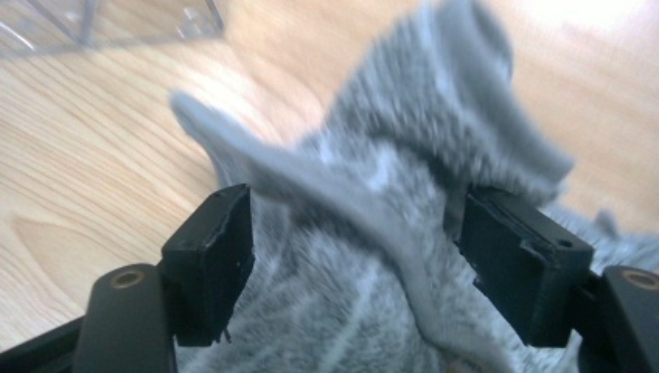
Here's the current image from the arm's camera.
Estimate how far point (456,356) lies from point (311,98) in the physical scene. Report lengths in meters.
0.126 m
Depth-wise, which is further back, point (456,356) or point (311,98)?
point (311,98)
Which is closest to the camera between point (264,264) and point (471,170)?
point (471,170)
